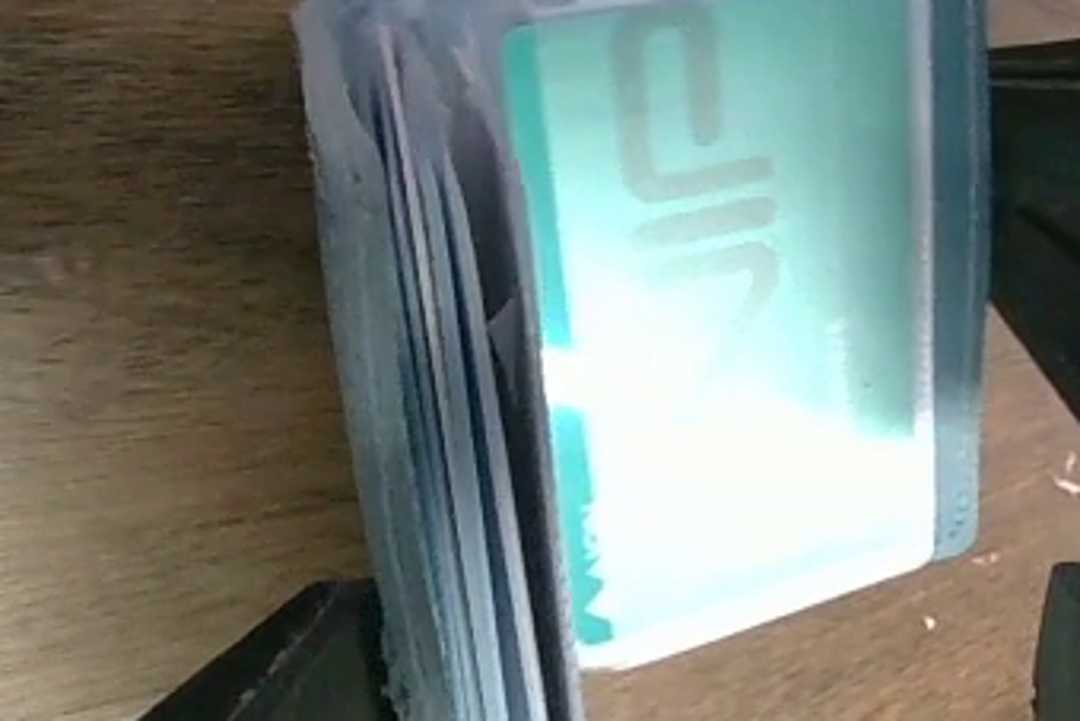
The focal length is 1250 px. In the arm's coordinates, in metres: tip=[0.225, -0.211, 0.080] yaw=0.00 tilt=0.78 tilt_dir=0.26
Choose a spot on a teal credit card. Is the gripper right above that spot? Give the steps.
Teal credit card: at (732, 281)
Where the gripper would land: (283, 380)
Offset right in the image ~ 0.041 m
Offset up in the image ~ 0.011 m
Image right, in the arm's axes = (cos(yaw), sin(yaw)) = (cos(0.00), sin(0.00)) = (1.000, 0.000)
Image up, in the arm's axes = (-sin(yaw), cos(yaw)) = (0.000, 1.000)
Move = offset right * image right + offset up * image up = 0.041 * (1.000, 0.000) + 0.011 * (0.000, 1.000) = (0.041, 0.011) m
Target = tip + move = (0.225, -0.211) + (0.041, 0.011) = (0.266, -0.200) m
Length of the move = sqrt(0.041**2 + 0.011**2) = 0.042 m
Lined up (within 0.02 m)? 0.042 >= 0.02, so no
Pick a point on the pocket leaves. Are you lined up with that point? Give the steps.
Pocket leaves: at (430, 468)
Where the gripper would land: (283, 380)
Offset right in the image ~ -0.013 m (measured in the arm's xy plane; from this camera angle, the point appears right of the landing spot)
Offset up in the image ~ 0.014 m (measured in the arm's xy plane; from this camera angle, the point appears below the landing spot)
Image right, in the arm's axes = (cos(yaw), sin(yaw)) = (cos(0.00), sin(0.00)) = (1.000, 0.000)
Image up, in the arm's axes = (-sin(yaw), cos(yaw)) = (0.000, 1.000)
Move = offset right * image right + offset up * image up = -0.013 * (1.000, 0.000) + 0.014 * (0.000, 1.000) = (-0.013, 0.014) m
Target = tip + move = (0.225, -0.211) + (-0.013, 0.014) = (0.212, -0.197) m
Length of the move = sqrt((-0.013)**2 + 0.014**2) = 0.019 m
Lined up (within 0.02 m)? 0.019 < 0.02, so yes
